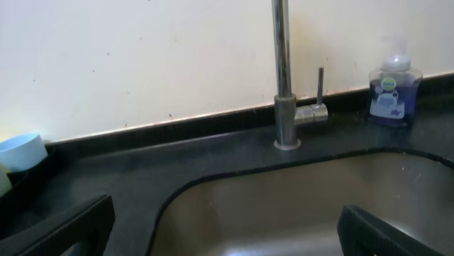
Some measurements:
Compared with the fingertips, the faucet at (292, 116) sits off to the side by 4.4in to the right.
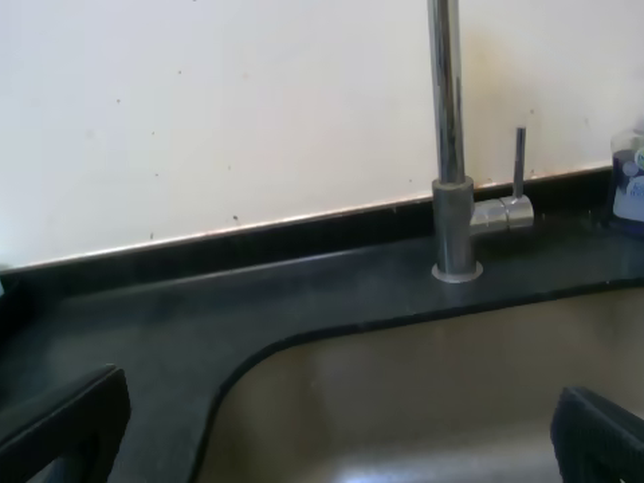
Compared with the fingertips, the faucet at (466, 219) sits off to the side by 4.4in to the right.
